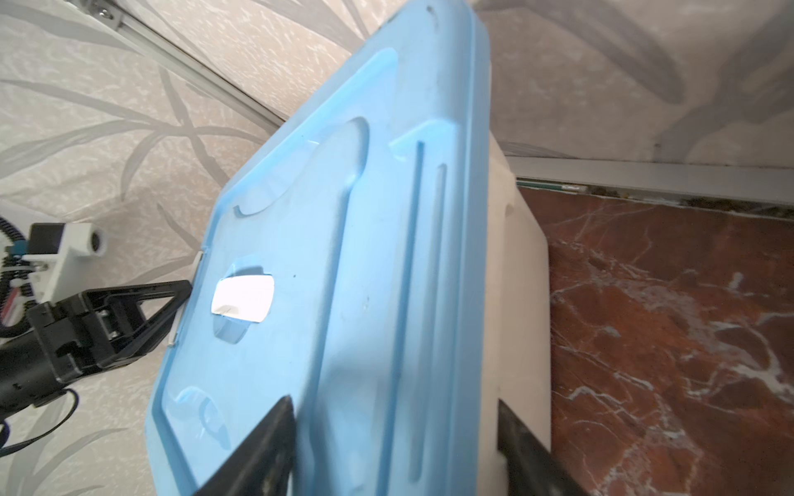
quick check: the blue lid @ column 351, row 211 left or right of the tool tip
left
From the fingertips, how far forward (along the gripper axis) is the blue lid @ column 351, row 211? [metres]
0.048
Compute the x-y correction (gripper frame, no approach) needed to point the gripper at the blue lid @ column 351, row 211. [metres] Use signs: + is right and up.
[-0.013, 0.049]
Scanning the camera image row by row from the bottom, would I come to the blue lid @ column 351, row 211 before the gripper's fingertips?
no
